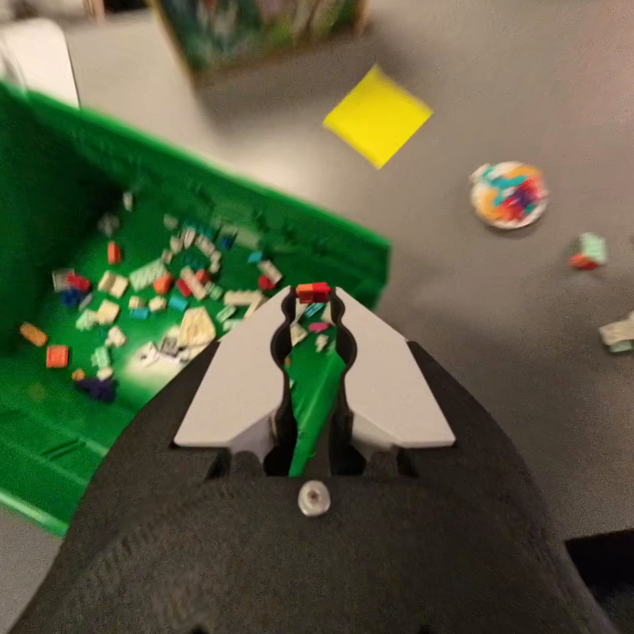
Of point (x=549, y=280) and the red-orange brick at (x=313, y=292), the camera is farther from point (x=549, y=280).
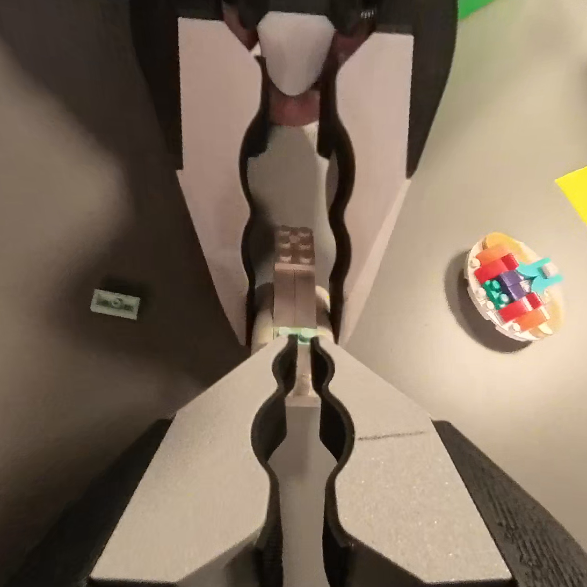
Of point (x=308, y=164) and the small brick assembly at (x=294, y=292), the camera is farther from point (x=308, y=164).
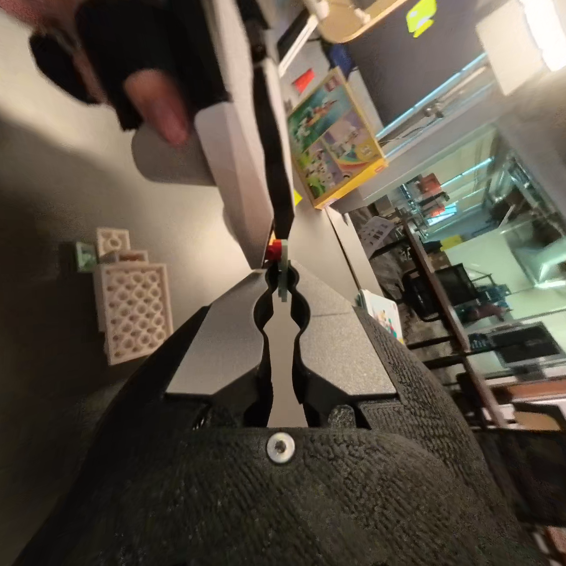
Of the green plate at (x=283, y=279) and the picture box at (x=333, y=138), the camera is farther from the picture box.
